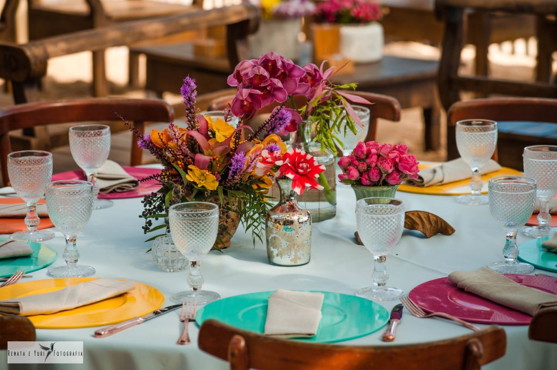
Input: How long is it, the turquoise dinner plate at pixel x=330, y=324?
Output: 29 cm.
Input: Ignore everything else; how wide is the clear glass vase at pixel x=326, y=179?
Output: 8 cm.
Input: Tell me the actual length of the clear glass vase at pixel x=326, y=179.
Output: 19 cm.
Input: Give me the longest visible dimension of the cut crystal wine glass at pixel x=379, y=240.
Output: 16 cm.
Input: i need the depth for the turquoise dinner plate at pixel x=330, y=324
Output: 178 cm.
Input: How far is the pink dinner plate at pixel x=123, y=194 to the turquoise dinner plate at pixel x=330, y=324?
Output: 73 cm.
